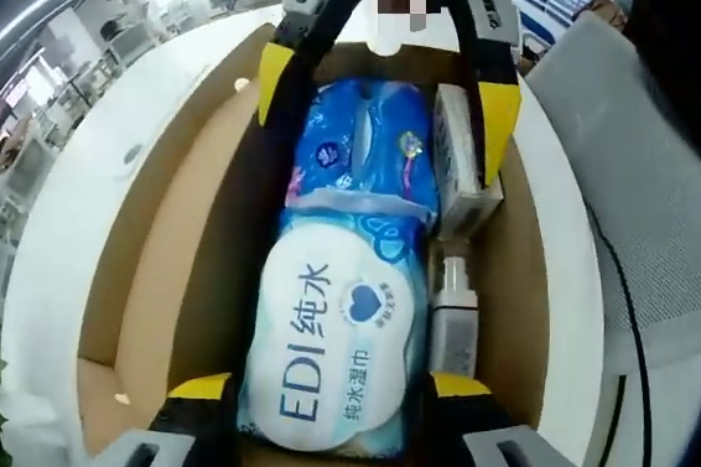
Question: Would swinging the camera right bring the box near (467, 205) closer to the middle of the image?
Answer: Yes.

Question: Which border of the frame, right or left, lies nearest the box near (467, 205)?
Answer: Right.

